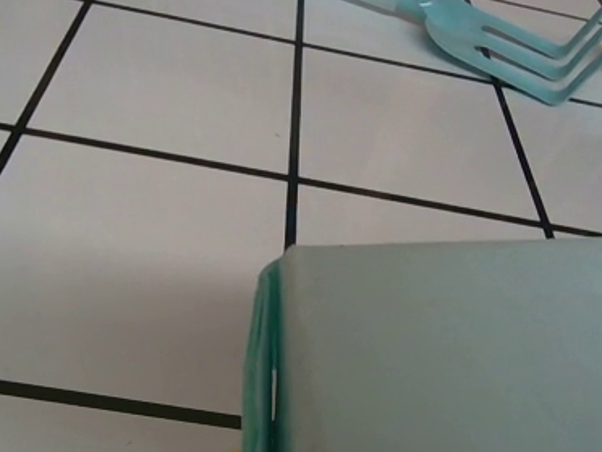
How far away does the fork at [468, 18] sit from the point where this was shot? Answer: Somewhere near 13.8 inches.
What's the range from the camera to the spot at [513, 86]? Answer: The depth is 12.5 inches.
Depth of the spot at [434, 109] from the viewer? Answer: 11.5 inches.
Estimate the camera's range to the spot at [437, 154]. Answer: It's 10.6 inches away.
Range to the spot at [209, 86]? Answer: About 10.5 inches from the camera.
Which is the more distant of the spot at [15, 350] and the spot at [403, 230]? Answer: the spot at [403, 230]
